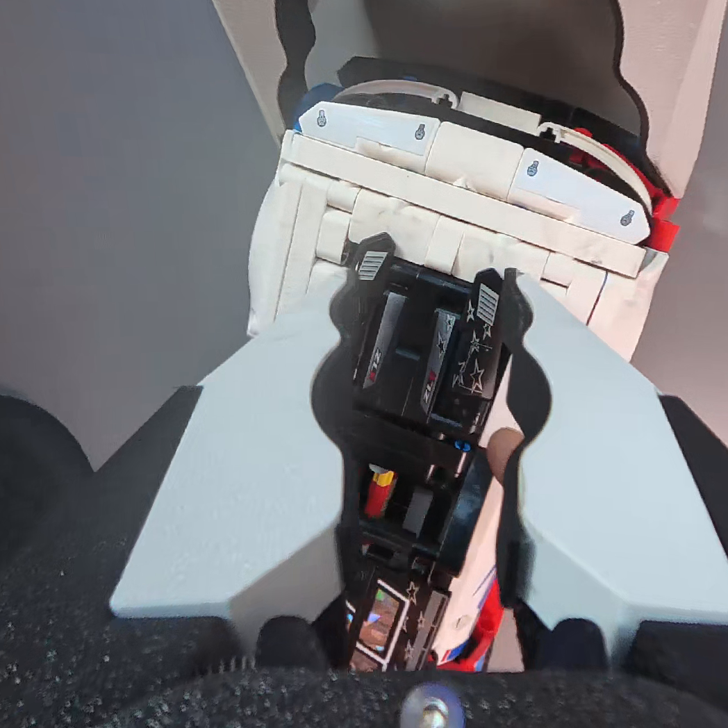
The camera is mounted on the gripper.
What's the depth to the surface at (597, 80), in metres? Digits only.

0.168

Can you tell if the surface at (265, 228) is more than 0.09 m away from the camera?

yes

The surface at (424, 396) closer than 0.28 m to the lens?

yes

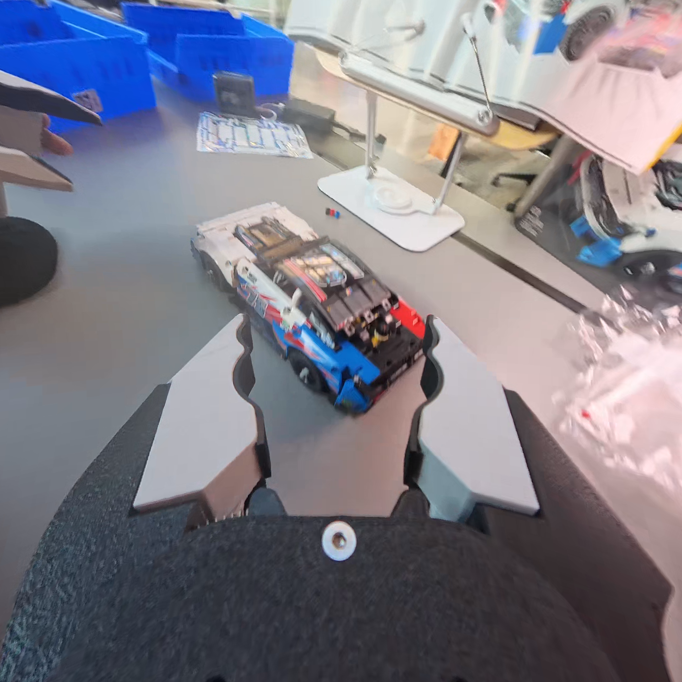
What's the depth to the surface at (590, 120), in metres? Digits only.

0.291

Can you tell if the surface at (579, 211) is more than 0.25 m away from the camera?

yes

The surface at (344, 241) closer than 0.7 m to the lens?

yes

